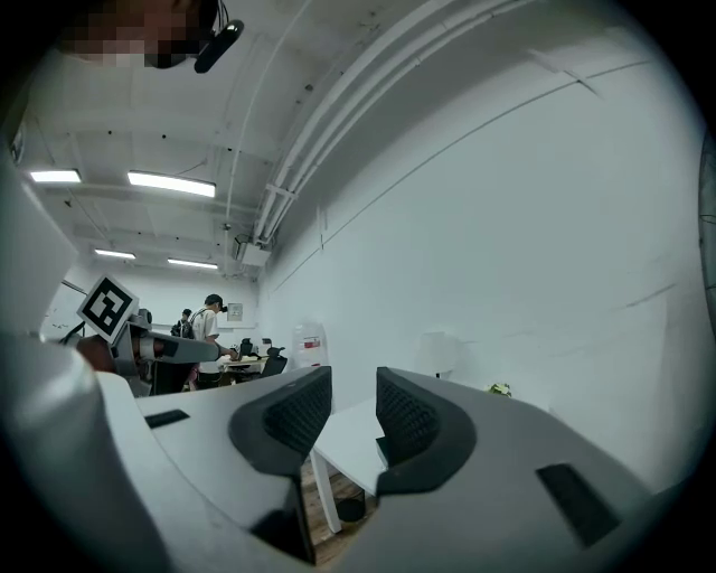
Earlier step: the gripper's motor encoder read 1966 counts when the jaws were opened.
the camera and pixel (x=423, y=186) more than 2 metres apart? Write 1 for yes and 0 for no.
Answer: 0
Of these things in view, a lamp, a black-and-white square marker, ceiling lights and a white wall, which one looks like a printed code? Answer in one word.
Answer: Marker
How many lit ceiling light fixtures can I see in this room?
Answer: There are four lit ceiling lights.
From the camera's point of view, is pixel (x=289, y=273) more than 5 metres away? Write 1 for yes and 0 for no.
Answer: 0
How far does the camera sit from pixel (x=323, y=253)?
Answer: 1.89 metres
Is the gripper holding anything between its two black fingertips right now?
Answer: No, it's empty.
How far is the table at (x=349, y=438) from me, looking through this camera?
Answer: 0.56 metres
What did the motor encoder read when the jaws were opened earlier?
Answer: The encoder read 1966 counts.
